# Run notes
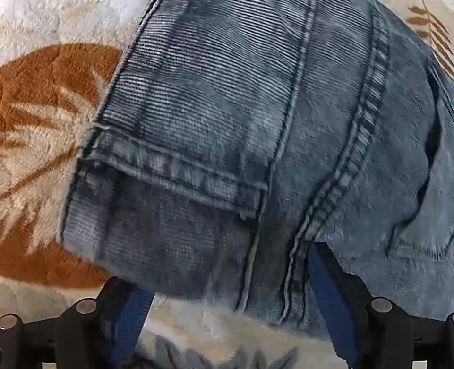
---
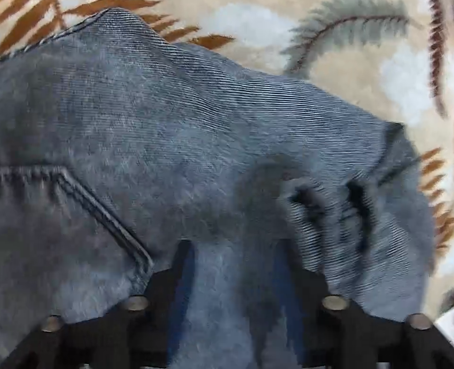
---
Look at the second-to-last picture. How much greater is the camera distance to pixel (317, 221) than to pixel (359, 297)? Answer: 4cm
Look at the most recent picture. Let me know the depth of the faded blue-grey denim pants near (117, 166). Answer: 13cm
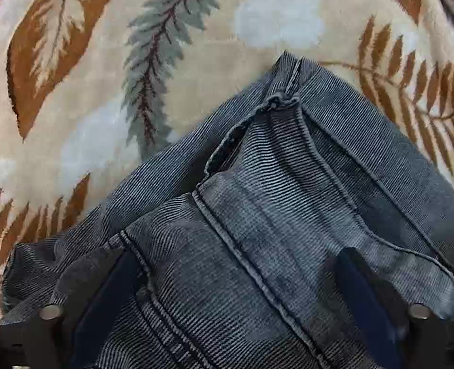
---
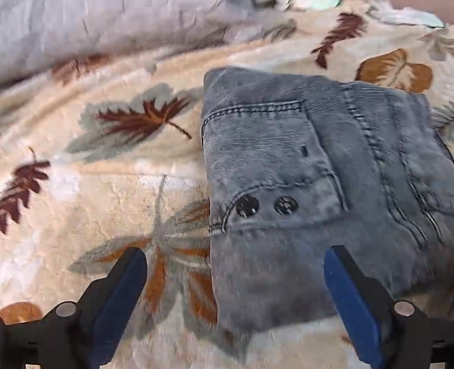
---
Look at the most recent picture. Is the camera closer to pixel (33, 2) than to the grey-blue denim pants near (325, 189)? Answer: no
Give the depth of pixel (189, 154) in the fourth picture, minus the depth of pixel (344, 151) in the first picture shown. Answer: 17cm
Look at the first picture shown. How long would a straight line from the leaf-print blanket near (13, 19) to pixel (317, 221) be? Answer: 17cm
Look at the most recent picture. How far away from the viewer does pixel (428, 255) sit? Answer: 16cm
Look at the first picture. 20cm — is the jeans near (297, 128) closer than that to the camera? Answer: yes
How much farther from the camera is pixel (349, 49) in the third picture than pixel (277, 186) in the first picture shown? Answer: 10cm
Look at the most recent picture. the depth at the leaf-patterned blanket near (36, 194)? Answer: 27cm
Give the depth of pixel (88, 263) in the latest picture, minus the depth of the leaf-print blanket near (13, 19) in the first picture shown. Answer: 12cm
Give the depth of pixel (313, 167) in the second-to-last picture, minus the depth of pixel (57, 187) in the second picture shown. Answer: 4cm
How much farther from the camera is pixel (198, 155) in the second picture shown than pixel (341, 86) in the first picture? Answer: 3cm
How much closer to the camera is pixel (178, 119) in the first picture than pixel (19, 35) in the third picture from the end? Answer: 3cm
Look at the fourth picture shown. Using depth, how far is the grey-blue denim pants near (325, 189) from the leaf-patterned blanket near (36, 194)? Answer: 28cm
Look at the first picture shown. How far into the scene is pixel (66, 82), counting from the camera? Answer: 11cm
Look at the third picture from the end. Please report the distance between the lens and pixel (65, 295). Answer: 12cm
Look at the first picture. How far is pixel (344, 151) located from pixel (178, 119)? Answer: 7cm
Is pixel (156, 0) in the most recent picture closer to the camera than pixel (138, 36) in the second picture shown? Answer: no
